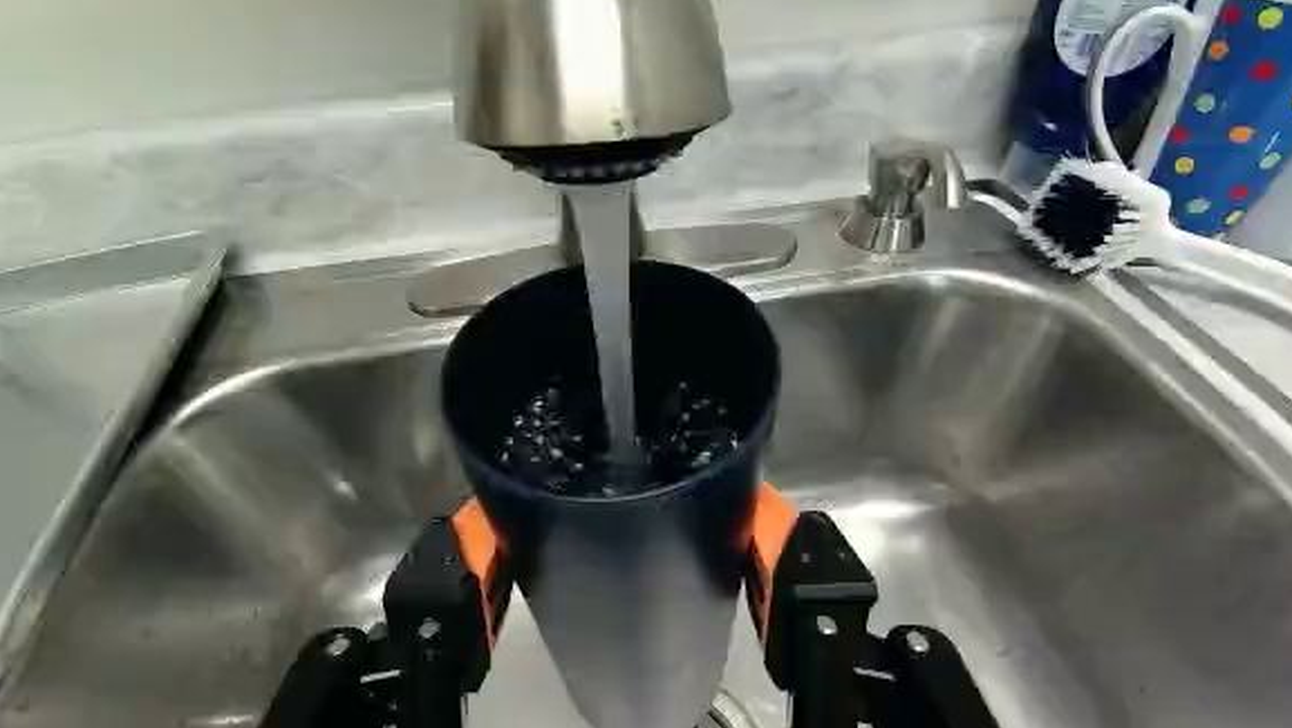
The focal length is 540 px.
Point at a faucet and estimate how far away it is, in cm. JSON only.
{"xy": [883, 222], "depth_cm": 35.2}
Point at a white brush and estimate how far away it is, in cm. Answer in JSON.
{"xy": [1098, 216], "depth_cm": 29.7}
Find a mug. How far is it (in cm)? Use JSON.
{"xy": [1221, 70], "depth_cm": 27.0}
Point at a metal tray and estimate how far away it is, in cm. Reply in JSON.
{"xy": [27, 372], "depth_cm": 34.2}
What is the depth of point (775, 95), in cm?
37.6
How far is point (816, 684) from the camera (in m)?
0.11
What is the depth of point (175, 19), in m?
0.31
